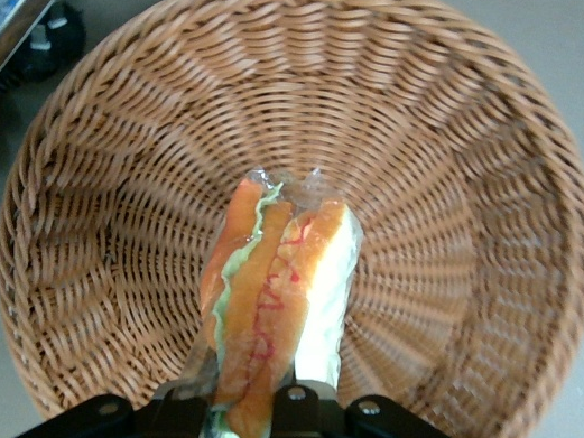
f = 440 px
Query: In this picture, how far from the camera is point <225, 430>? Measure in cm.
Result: About 11.8 cm
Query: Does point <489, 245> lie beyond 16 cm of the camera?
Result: Yes
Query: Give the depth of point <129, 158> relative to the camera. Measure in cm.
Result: About 23.3 cm
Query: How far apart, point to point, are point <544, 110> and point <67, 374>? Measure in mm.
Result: About 268 mm
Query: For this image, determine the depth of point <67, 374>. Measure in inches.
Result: About 8.7 in
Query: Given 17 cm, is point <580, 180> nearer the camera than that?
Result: No
